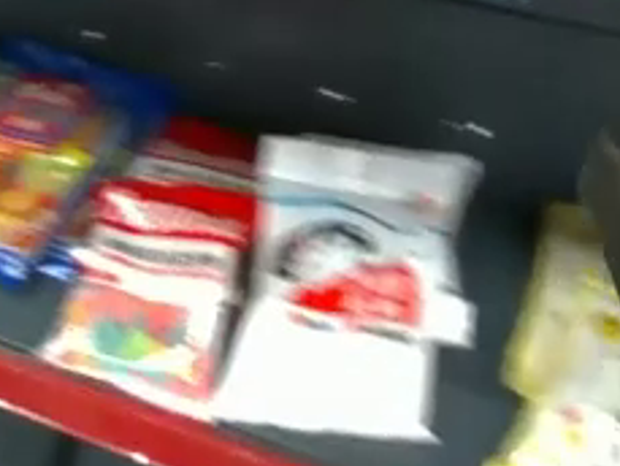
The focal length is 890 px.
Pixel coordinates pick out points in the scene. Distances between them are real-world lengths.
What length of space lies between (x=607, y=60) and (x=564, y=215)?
0.13m

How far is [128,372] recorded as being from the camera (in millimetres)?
599

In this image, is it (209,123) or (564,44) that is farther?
(209,123)

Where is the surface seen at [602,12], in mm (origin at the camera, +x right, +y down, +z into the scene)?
(199, -153, 650)

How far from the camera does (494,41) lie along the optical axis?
68.2 centimetres

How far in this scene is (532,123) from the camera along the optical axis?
723 mm

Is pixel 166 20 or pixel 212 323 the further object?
pixel 166 20

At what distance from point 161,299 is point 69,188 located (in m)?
0.13

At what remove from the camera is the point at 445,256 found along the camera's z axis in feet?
2.23

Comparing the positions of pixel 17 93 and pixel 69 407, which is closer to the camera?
pixel 69 407

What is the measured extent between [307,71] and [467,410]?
0.29m

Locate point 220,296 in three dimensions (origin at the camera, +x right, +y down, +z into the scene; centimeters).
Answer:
(-6.1, 4.4, 61.9)

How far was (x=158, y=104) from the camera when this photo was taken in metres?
0.78

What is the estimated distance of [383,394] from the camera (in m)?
0.61

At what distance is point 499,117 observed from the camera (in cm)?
72.6

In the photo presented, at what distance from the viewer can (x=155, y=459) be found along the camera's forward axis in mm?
606

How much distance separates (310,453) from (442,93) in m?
0.30

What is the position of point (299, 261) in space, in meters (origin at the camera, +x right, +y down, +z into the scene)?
(-0.008, 0.020, 0.640)

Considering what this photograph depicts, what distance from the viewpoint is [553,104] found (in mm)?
707

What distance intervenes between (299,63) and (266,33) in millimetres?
36

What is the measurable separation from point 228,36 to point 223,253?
0.685ft
